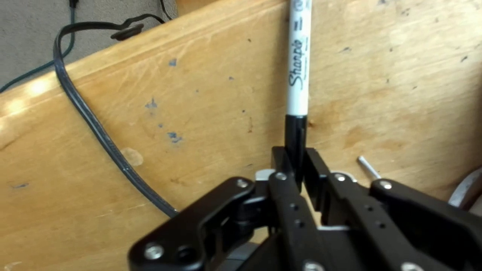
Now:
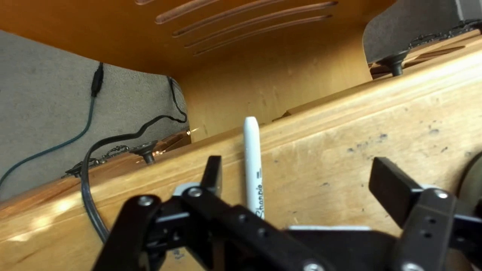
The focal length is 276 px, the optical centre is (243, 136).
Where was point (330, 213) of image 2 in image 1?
[348, 86]
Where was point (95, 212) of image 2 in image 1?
[74, 91]
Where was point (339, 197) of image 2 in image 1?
[361, 65]
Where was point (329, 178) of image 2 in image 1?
[351, 42]
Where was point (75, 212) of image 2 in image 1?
[51, 93]
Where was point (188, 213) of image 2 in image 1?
on the gripper
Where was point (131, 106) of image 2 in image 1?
[116, 19]
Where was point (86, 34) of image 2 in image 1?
out of view
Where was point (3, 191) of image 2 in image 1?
out of view
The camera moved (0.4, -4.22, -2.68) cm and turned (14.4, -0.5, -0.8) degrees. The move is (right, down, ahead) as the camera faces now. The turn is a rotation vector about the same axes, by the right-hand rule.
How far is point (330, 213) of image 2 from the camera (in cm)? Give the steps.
In image 1: (348, 86)
Lens distortion: small
With the camera's turn undone = (348, 86) rotated by (-14.4, 0.5, 0.8) degrees = (350, 157)
Parallax in y = 157 - 213 = -56 px
Pixels from centre = 157 - 136 = 21 px
Depth = (focal length * move down - pixels from centre * move ahead) / parallax = (276 * (-4.22) - 21 * (-2.68)) / (-56) = (-1164.72 - (-56.28)) / (-56) = -1108.44 / (-56) = 19.8 cm
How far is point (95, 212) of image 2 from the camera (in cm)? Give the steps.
In image 1: (74, 91)
Lens distortion: small
With the camera's turn undone = (74, 91) rotated by (-14.4, 0.5, 0.8) degrees = (79, 159)
Parallax in y = 159 - 212 = -53 px
Pixels from centre = 159 - 136 = 23 px
Depth = (focal length * move down - pixels from centre * move ahead) / parallax = (276 * (-4.22) - 23 * (-2.68)) / (-53) = (-1164.72 - (-61.64)) / (-53) = -1103.08 / (-53) = 20.8 cm
